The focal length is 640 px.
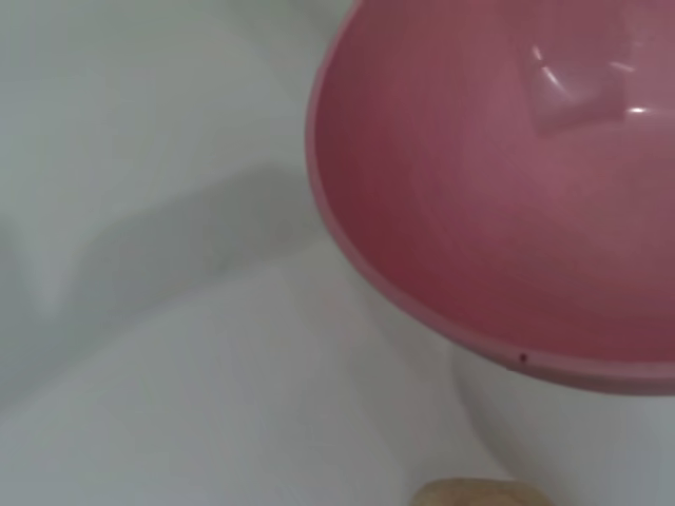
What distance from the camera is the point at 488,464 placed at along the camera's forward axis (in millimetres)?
228

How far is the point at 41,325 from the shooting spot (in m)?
0.272
